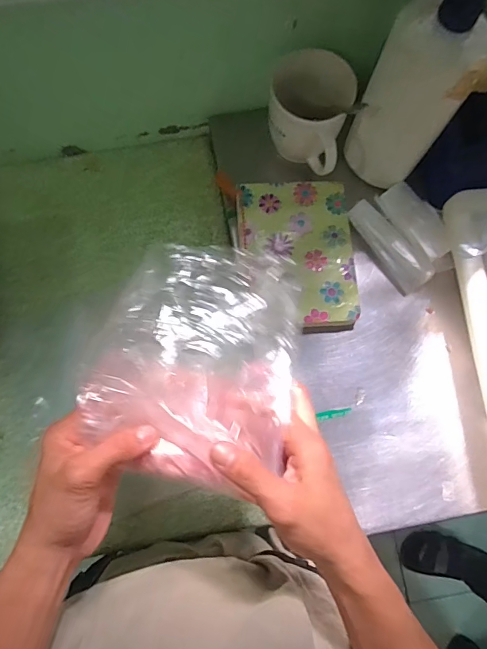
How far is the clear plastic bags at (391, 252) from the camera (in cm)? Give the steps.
Opposite edges: (353, 206), (423, 285)
True size ≈ 14.4 cm
Size in pixels = √((423 − 353)² + (285 − 206)²) = 106 px
Focal length ≈ 430 px
Distance = focal length × true size / size in pixels = 430 × 14.4 / 106 = 58.4 cm
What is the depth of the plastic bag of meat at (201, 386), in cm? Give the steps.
Opposite edges: (213, 246), (214, 490)
True size ≈ 21.8 cm
Size in pixels = √((214 − 213)² + (490 − 246)²) = 244 px
Distance = focal length × true size / size in pixels = 430 × 21.8 / 244 = 38.4 cm
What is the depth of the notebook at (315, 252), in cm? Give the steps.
Opposite edges: (304, 181), (304, 331)
True size ≈ 20.3 cm
Size in pixels = 331 − 181 = 150 px
Distance = focal length × true size / size in pixels = 430 × 20.3 / 150 = 58.2 cm
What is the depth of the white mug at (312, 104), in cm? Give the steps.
Opposite edges: (319, 49), (319, 176)
True size ≈ 16.5 cm
Size in pixels = 176 − 49 = 127 px
Distance = focal length × true size / size in pixels = 430 × 16.5 / 127 = 55.9 cm
